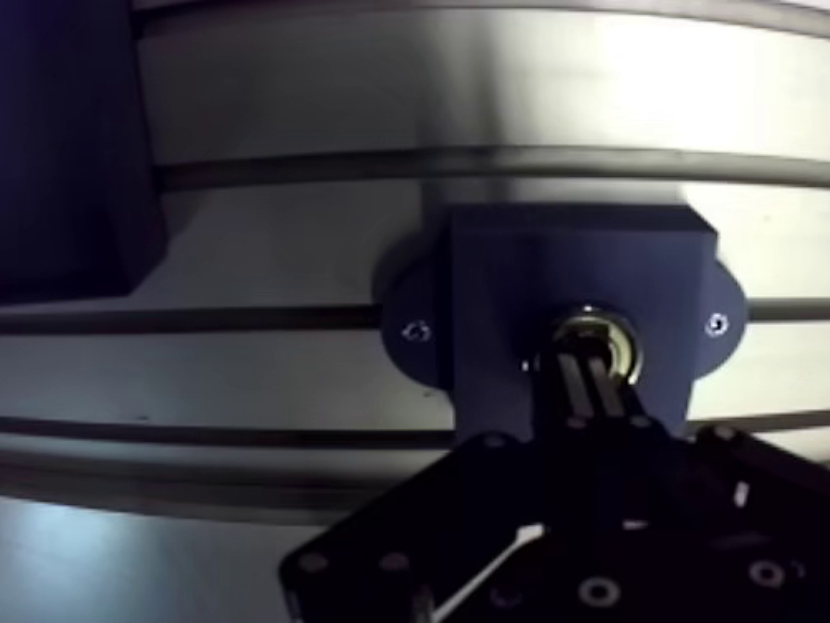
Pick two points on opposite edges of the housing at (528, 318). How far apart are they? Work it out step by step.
Real span: about 11.7 cm
Endpoints: (381, 326), (745, 307)
Span in the image = sqrt((745 - 381)^2 + (326 - 307)^2) = 364 px
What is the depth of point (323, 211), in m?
0.19
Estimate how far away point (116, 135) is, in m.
0.15
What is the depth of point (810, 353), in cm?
21.4
